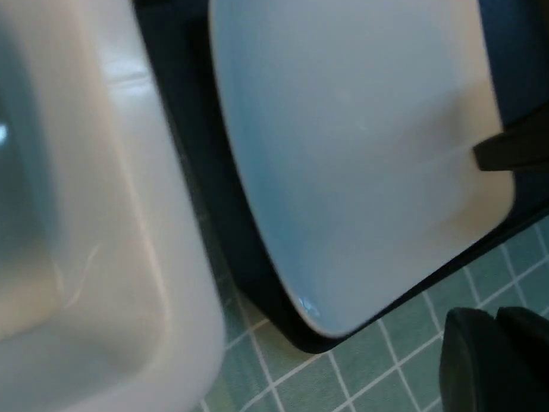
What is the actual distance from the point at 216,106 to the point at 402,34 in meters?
0.186

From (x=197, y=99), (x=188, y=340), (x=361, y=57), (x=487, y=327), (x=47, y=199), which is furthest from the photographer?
(x=361, y=57)

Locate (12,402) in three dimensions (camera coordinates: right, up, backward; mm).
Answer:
(-86, -65, -178)

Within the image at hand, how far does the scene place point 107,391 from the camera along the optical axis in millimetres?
172

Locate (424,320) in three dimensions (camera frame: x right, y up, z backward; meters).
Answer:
(0.116, -0.088, -0.411)

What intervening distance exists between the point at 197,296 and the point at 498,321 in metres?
0.106

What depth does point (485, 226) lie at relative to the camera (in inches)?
17.65

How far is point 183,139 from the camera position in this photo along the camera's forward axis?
325 millimetres

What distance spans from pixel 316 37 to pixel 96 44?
24.4 centimetres

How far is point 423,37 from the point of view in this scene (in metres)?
0.449

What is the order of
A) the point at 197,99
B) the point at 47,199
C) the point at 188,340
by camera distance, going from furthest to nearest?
1. the point at 197,99
2. the point at 47,199
3. the point at 188,340

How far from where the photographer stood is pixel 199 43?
13.75 inches

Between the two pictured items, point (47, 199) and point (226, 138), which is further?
point (226, 138)

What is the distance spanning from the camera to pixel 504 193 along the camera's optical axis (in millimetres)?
462

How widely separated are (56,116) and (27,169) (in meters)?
0.076

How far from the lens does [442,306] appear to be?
42.1 cm

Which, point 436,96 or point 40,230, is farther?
point 436,96

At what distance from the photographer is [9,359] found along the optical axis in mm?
263

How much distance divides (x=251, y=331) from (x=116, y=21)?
21.6 centimetres

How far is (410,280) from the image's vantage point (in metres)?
0.404

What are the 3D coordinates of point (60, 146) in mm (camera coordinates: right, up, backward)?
(-94, 26, -240)

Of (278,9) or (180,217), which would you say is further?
(278,9)

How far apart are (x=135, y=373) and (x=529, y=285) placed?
0.392 meters
